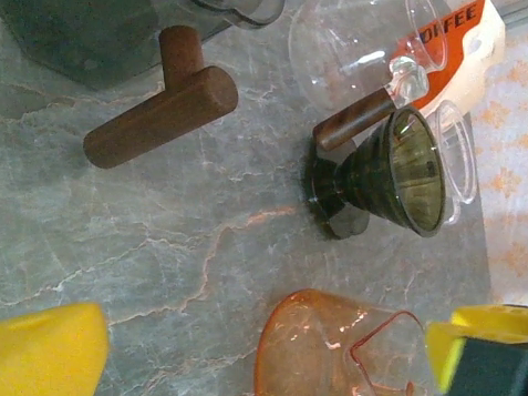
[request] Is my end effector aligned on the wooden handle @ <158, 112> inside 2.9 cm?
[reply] nope
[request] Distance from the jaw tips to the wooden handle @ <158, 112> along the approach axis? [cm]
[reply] approximately 9.2 cm
